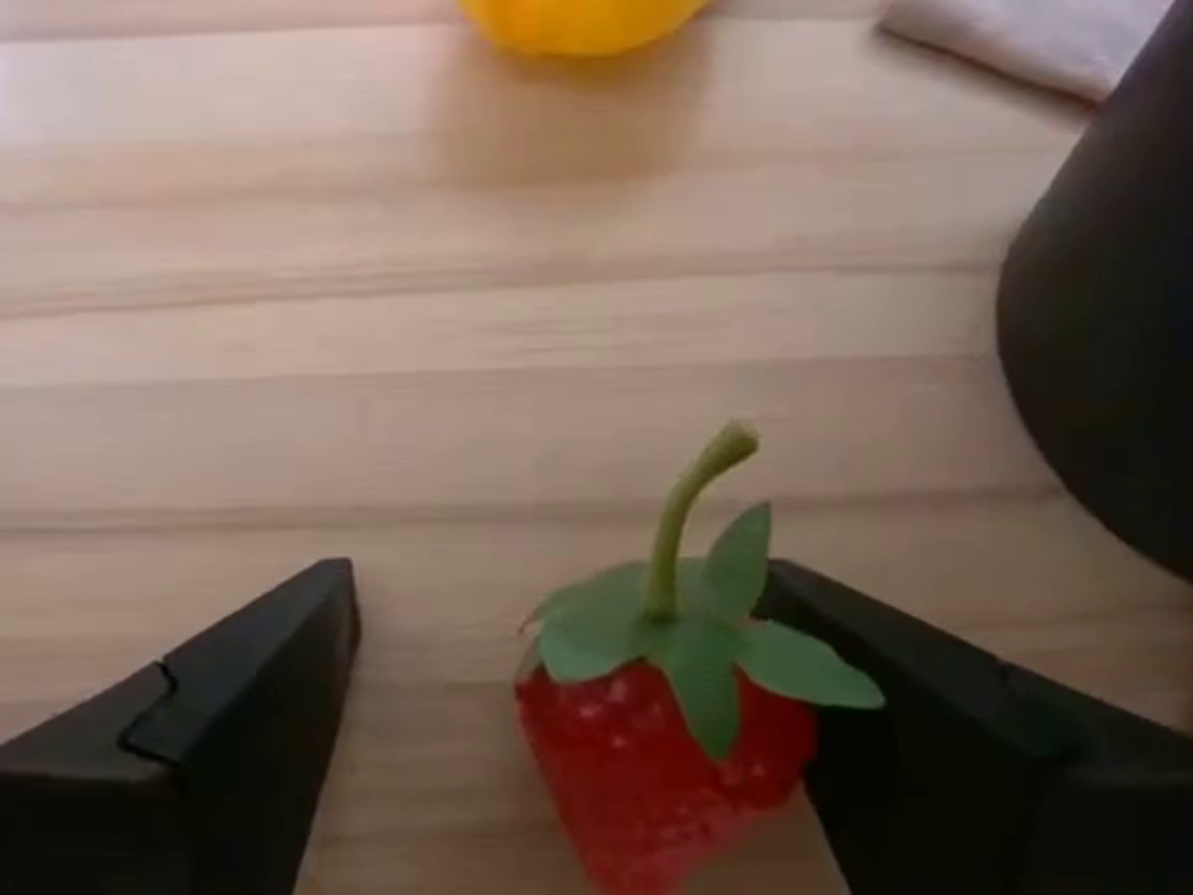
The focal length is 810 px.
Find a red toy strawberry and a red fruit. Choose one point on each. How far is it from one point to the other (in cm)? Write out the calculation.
Red toy strawberry: at (669, 687), depth ≈ 7.4 cm
Red fruit: at (657, 804), depth ≈ 7.5 cm
Difference in the image plane ≈ 1.1 cm
Depth difference = 7.5 − 7.4 = 0.1 cm
Straight-line distance = √(difference in the image plane² + depth difference²) = √(1.1² + 0.1²) = 1.1 cm
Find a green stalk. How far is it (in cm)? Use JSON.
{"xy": [662, 592], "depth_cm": 8.0}
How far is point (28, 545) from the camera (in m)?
0.110
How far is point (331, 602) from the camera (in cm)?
9.0
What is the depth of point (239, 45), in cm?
14.0
